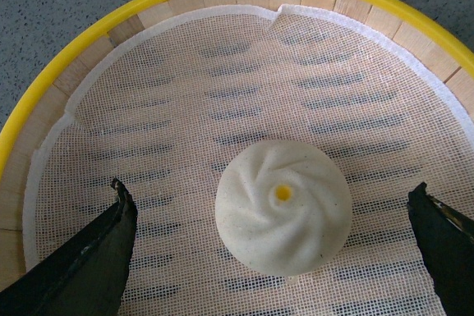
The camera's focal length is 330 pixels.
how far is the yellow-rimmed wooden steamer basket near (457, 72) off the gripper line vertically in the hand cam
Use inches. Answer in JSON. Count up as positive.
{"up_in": 0.8}

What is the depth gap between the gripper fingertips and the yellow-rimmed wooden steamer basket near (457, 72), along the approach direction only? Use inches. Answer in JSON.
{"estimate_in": 2.4}

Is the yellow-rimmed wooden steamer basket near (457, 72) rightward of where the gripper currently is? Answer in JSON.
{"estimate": true}

